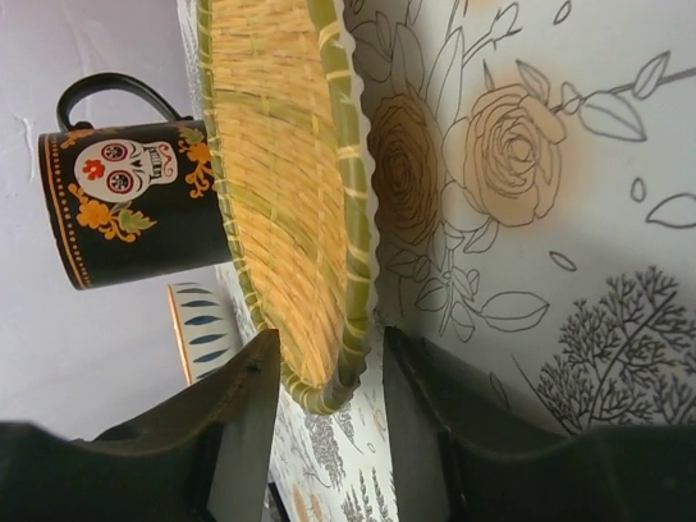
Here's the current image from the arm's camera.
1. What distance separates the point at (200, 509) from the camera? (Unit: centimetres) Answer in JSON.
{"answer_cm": 6.3}
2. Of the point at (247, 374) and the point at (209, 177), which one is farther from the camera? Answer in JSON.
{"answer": "point at (209, 177)"}
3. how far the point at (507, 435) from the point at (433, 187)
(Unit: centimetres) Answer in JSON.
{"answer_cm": 6.4}
